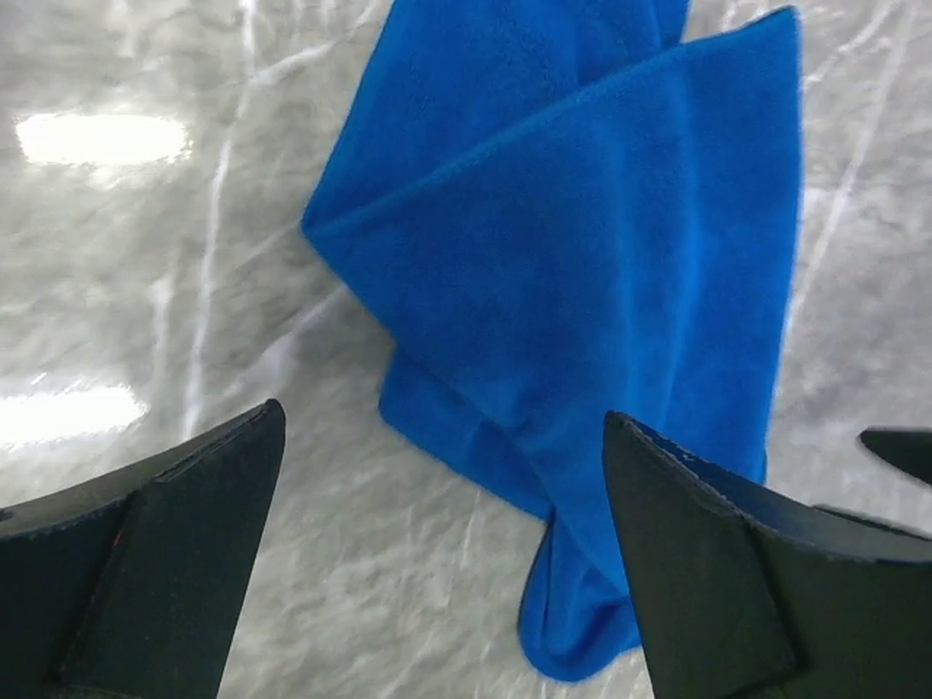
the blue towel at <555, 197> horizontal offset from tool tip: 3.8 centimetres right
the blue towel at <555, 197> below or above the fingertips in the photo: above
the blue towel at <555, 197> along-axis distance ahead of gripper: 9.6 centimetres
